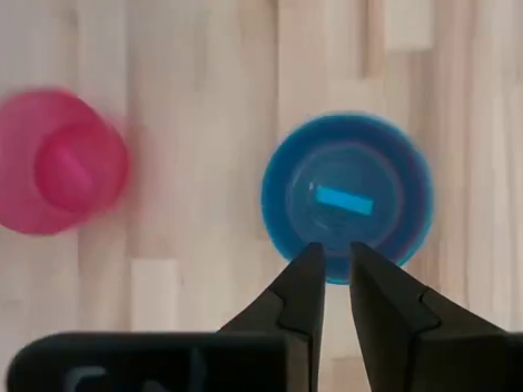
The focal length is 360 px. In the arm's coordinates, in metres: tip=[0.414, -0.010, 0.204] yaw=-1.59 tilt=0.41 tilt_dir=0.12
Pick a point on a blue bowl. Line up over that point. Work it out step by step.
Blue bowl: at (345, 197)
Spot straight below the gripper: (334, 228)
Offset right in the picture ≈ 0.009 m
Offset up in the picture ≈ 0.025 m
Picture right, in the arm's axes = (cos(yaw), sin(yaw)) = (cos(-1.59), sin(-1.59)) = (-0.019, -1.000)
Picture up, in the arm's axes = (-sin(yaw), cos(yaw)) = (1.000, -0.019)
Move = offset right · picture right + offset up · picture up = 0.009 · (-0.019, -1.000) + 0.025 · (1.000, -0.019) = (0.025, -0.009) m
Target = tip + move = (0.414, -0.010) + (0.025, -0.009) = (0.439, -0.019) m
Length of the move = √(0.025² + (-0.009)²) = 0.027 m
Lined up already (within 0.02 m)? 0.027 ≥ 0.02, so no
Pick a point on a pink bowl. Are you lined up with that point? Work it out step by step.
Pink bowl: at (48, 162)
Spot straight below the gripper: (334, 228)
Offset right in the picture ≈ -0.259 m
Offset up in the picture ≈ 0.057 m
Picture right, in the arm's axes = (cos(yaw), sin(yaw)) = (cos(-1.59), sin(-1.59)) = (-0.019, -1.000)
Picture up, in the arm's axes = (-sin(yaw), cos(yaw)) = (1.000, -0.019)
Move = offset right · picture right + offset up · picture up = -0.259 · (-0.019, -1.000) + 0.057 · (1.000, -0.019) = (0.062, 0.258) m
Target = tip + move = (0.414, -0.010) + (0.062, 0.258) = (0.476, 0.248) m
Length of the move = √(0.062² + 0.258²) = 0.265 m
Lined up (within 0.02 m)? 0.265 ≥ 0.02, so no
